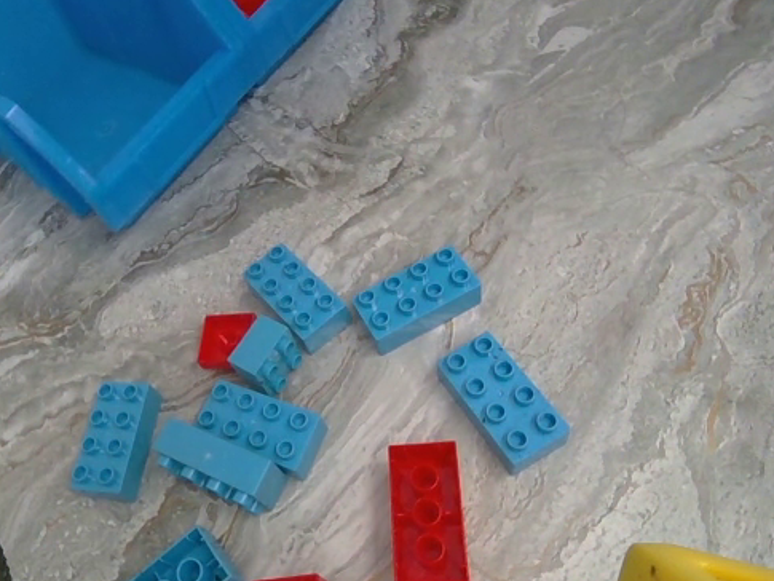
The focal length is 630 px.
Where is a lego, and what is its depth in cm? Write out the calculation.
Pixel: (418, 297)
Opposite edges: (365, 326), (471, 271)
Size in the image = sqrt((471 - 365)^2 + (326 - 271)^2) = 119 px
Physical size: about 6.3 cm
Depth = focal length * physical size / size in the image = 630 * 6.3 / 119 = 33.4 cm
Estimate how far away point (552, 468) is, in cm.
29.5
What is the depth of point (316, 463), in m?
0.326
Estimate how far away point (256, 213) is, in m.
0.420
